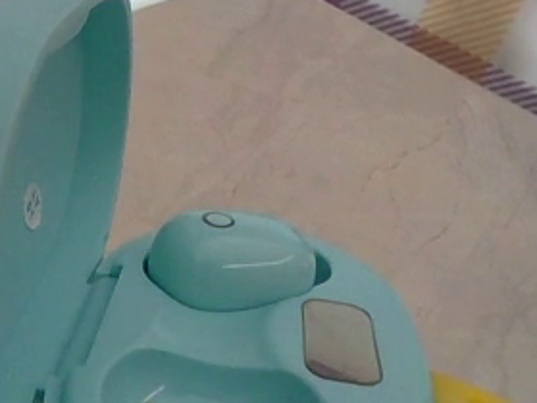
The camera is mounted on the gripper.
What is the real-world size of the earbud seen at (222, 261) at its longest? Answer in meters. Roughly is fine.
0.02 m
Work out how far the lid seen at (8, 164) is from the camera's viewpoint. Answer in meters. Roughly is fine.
0.05 m
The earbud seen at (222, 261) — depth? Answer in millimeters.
89 mm
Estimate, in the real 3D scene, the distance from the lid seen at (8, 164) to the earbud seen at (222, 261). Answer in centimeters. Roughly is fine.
4 cm
